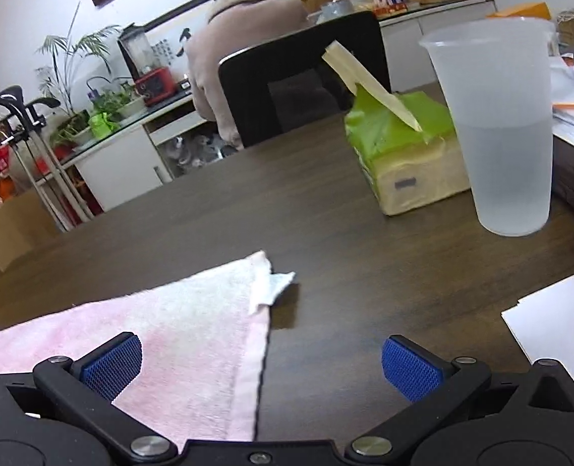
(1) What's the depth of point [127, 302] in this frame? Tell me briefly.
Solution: That's 347mm.
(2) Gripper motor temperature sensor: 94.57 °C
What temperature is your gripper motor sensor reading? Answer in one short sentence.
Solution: My gripper motor temperature sensor reads 94.57 °C.
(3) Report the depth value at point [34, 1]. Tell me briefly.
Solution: Estimated at 1643mm.
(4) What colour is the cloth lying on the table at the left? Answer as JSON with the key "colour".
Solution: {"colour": "pink and white"}
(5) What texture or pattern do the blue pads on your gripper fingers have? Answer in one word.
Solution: Ridged
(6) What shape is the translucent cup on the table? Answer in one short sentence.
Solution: The cup is a tapered cylinder, wider at the top than at the bottom.
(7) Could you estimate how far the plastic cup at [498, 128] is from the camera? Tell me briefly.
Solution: Roughly 194mm.
